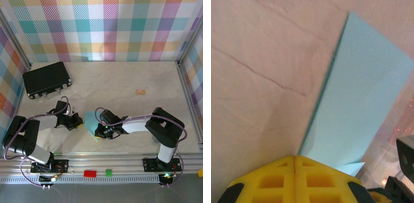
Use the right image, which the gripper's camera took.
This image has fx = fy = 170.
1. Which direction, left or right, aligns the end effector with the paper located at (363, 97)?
Right.
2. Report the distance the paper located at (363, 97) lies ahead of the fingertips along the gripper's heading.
About 48 millimeters.
